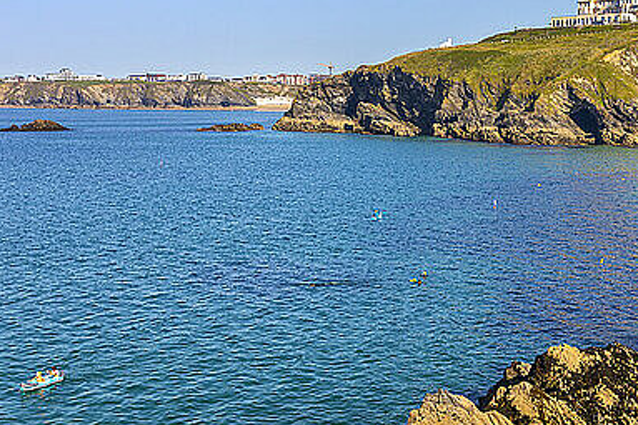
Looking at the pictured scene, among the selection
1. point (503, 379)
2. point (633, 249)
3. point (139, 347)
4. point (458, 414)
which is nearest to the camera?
point (458, 414)

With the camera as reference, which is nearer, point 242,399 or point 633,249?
point 242,399

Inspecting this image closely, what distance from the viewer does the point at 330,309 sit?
182 ft

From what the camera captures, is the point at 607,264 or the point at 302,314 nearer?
the point at 302,314

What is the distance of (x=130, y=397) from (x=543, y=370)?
22.0 m

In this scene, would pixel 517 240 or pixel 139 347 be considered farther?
pixel 517 240

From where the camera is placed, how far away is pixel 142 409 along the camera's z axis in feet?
130

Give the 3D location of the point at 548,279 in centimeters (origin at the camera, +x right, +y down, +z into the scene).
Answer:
(1979, 578, 6181)

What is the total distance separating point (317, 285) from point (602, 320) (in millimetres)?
23070

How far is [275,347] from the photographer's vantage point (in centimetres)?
4773

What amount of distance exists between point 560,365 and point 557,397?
224 cm

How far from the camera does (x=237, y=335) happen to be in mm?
49898

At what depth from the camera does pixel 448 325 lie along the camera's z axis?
51.1 m

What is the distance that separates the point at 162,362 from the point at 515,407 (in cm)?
2287

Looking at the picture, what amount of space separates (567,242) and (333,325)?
34713 millimetres

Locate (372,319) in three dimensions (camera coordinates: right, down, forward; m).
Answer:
(3.88, 7.71, 53.04)

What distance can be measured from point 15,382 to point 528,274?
41085mm

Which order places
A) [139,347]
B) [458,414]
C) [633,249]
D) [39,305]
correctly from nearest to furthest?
[458,414], [139,347], [39,305], [633,249]

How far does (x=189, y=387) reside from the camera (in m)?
42.1

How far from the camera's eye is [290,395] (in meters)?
40.5

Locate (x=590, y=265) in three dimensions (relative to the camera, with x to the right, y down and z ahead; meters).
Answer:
(24.85, 4.93, 65.35)

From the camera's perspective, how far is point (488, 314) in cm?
5323

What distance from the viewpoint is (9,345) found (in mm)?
48861
